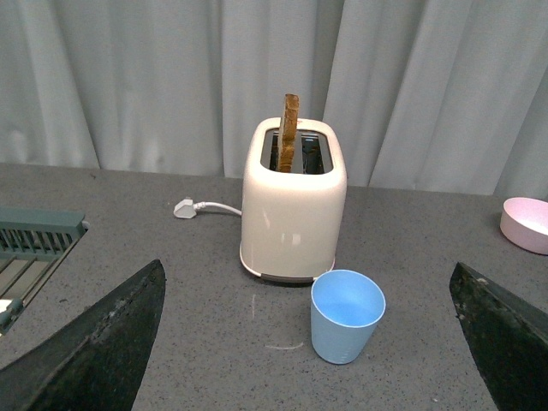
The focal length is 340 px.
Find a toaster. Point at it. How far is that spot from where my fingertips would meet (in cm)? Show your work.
Where the fingertips would meet: at (308, 272), depth ≈ 10.2 cm
Toaster: at (292, 210), depth ≈ 40.4 cm
Forward = object depth − fingertip depth = 40.4 − 10.2 = 30.2 cm
Right of the fingertips ≈ 1.2 cm
Down from the fingertips ≈ -1.9 cm
Distance = √(forward² + right² + down²) = √(30.2² + 1.2² + (-1.9)²) = 30.3 cm
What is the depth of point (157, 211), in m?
0.611
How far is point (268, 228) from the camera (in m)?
0.422
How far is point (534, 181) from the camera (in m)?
0.707
